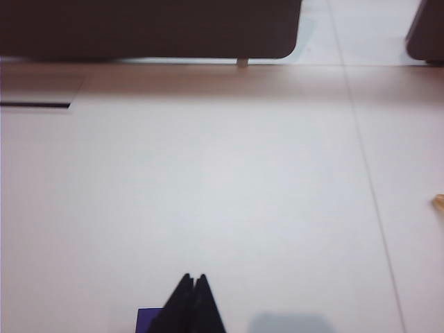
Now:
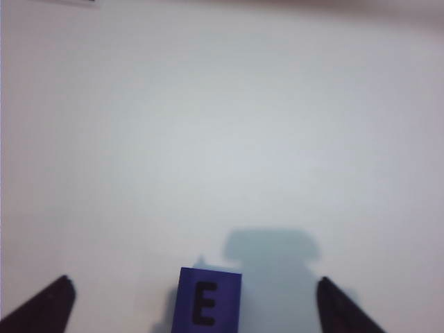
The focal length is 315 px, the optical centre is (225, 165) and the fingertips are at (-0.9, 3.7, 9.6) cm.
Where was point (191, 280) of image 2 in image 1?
[144, 318]
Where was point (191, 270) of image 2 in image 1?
[145, 309]
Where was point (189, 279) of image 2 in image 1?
[143, 317]
